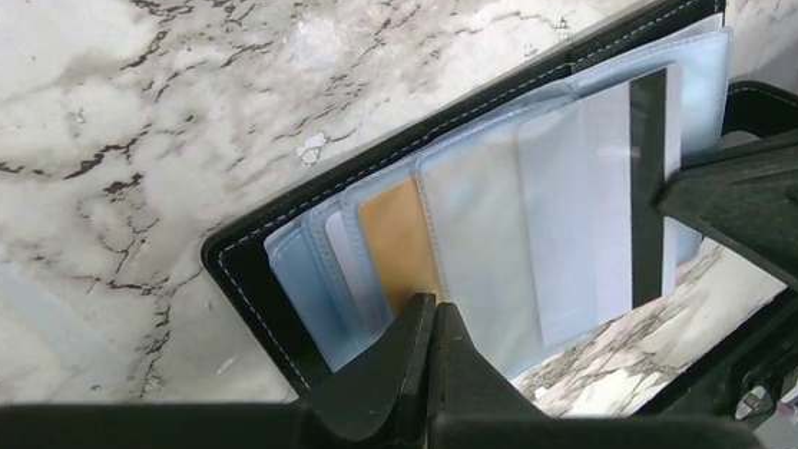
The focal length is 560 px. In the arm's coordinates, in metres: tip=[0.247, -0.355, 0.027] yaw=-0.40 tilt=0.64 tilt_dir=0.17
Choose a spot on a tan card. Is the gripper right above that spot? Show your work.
Tan card: at (396, 240)
Where the gripper would land: (405, 289)
Gap right in the picture: about -0.005 m
Gap up in the picture: about 0.022 m
Picture right, in the arm's axes = (cos(yaw), sin(yaw)) = (cos(-0.40), sin(-0.40)) = (0.921, -0.389)
Picture up, in the arm's axes = (-sin(yaw), cos(yaw)) = (0.389, 0.921)
Move = gap right * picture right + gap up * picture up = -0.005 * (0.921, -0.389) + 0.022 * (0.389, 0.921) = (0.004, 0.022) m
Goal = tip + move = (0.247, -0.355) + (0.004, 0.022) = (0.251, -0.333) m
Distance to move = sqrt(0.004^2 + 0.022^2) = 0.022 m
Lined up (within 0.02 m)? 0.022 >= 0.02, so no
